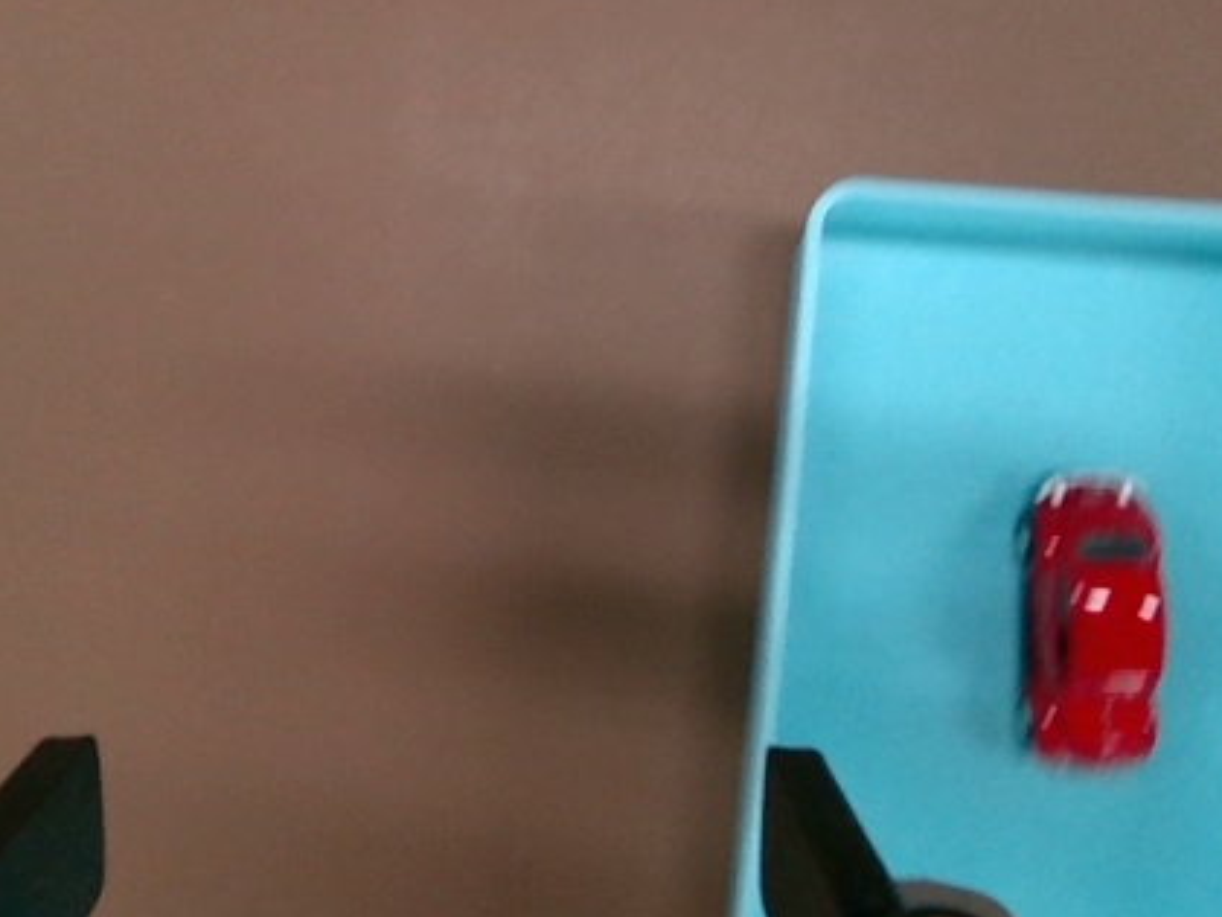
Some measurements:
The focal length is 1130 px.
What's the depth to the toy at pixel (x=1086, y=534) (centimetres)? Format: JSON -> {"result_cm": 40.9}
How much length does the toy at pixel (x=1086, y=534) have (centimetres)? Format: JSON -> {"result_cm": 10.6}
